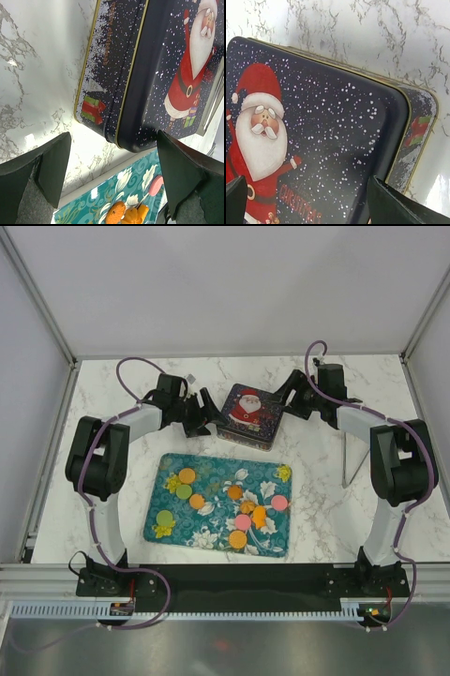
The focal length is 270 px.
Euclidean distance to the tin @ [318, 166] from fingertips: 2.5 centimeters
